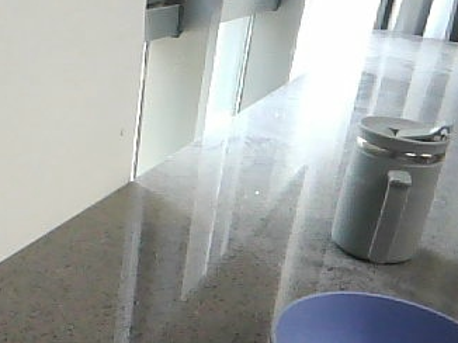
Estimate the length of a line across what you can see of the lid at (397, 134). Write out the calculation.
True size ≈ 7.9 cm
Edge pixels: (360, 130), (448, 141)
Size in the image = sqrt((448 - 360)^2 + (141 - 130)^2) = 89 px
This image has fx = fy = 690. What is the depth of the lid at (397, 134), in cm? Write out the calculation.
Distance = focal length * true size / size in the image = 690 * 7.9 / 89 = 61.2 cm
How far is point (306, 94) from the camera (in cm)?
126.2
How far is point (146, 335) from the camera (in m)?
0.519
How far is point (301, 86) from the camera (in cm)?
131.4
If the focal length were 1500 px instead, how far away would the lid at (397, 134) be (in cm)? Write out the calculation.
Distance = focal length * true size / size in the image = 1500 * 7.9 / 89 = 133.1 cm
